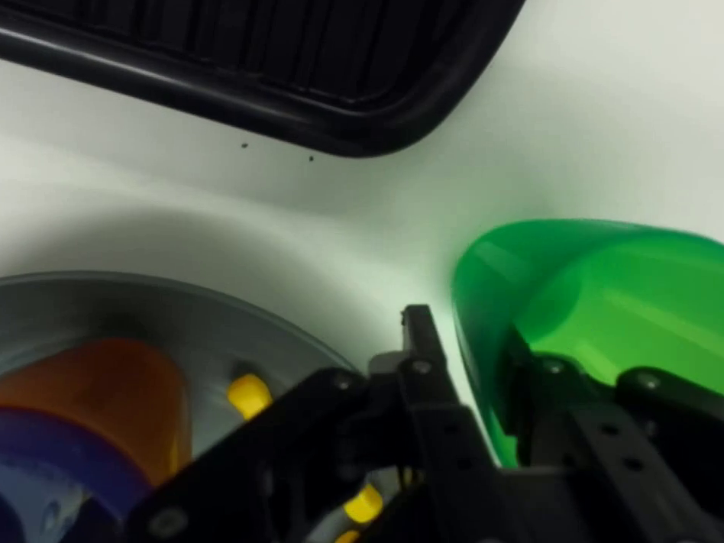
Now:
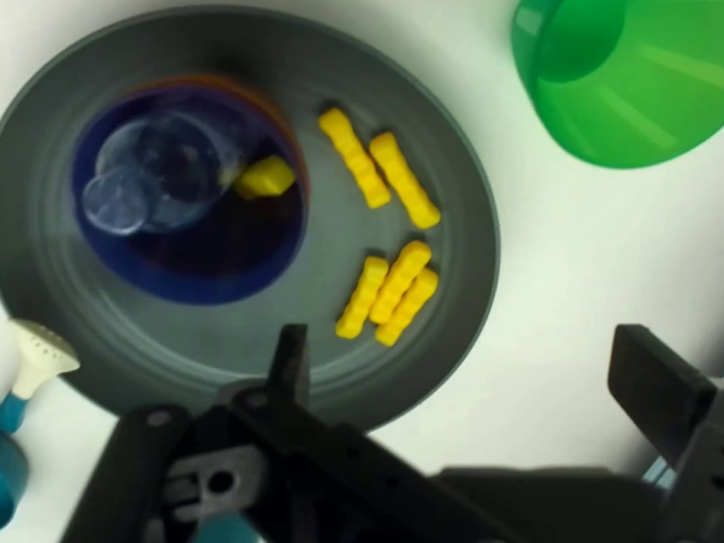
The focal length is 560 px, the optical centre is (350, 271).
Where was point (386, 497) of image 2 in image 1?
on the gripper
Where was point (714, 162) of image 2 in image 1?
hidden
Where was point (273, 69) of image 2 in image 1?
[173, 328]
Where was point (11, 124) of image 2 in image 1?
out of view
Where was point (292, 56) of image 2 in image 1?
[196, 316]
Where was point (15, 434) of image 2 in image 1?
out of view
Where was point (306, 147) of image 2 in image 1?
[213, 414]
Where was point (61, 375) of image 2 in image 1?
out of view
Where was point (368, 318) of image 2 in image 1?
out of view
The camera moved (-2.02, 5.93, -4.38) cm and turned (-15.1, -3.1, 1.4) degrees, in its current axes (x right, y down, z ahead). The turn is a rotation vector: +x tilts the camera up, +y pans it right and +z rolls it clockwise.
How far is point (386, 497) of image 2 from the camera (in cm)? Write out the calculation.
Match in image 1: it moves with the camera, so can't triangulate
Estimated depth ≈ 8.2 cm
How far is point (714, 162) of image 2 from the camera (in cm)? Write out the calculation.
Match in image 1: hidden, so can't triangulate
Estimated depth ≈ 29.2 cm
